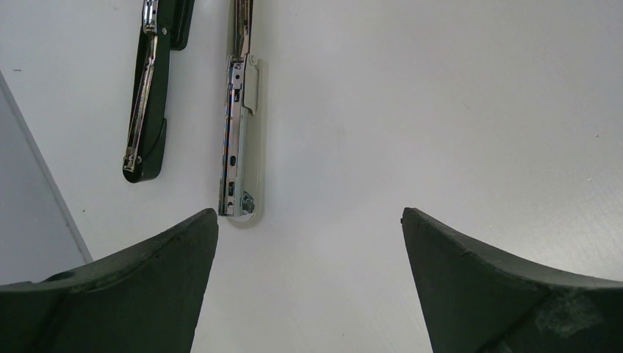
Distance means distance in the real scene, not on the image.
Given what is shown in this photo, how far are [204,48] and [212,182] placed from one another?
0.429 feet

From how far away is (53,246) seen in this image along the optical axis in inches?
14.86

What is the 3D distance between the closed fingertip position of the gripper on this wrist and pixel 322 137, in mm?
136

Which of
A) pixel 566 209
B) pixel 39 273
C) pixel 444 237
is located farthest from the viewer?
pixel 39 273

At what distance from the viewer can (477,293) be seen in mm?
84

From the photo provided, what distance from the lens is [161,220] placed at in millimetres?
320

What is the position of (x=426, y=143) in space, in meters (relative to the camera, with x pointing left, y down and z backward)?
(-0.089, -0.028, -0.252)

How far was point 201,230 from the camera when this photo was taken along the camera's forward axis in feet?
0.415

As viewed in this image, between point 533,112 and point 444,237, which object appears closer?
point 444,237

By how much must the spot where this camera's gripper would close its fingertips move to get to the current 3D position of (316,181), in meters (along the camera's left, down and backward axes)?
(-0.004, -0.016, -0.127)

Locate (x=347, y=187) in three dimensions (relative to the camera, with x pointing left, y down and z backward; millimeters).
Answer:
(-28, 7, -269)

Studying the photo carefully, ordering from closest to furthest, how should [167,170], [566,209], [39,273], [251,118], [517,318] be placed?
[517,318]
[566,209]
[251,118]
[167,170]
[39,273]

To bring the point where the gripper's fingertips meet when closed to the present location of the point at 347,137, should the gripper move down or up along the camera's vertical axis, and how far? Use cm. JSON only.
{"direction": "up", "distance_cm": 5.2}

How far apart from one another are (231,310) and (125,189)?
0.170 metres

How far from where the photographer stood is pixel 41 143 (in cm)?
36.6

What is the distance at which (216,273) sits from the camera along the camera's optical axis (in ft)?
0.993

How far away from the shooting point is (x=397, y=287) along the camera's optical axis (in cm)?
25.8

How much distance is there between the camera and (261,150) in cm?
29.0

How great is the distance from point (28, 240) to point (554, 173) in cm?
52.6

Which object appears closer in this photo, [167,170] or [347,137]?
[347,137]

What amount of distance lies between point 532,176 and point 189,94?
0.305m

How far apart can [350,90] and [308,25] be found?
70 millimetres

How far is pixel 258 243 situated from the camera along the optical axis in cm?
29.1

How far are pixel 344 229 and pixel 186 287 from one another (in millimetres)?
173

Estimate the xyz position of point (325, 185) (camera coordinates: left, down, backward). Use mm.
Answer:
(-10, 5, -274)

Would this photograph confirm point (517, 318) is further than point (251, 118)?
No

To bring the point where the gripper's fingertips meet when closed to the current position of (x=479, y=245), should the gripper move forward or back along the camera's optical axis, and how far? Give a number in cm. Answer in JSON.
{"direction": "back", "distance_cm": 5.0}
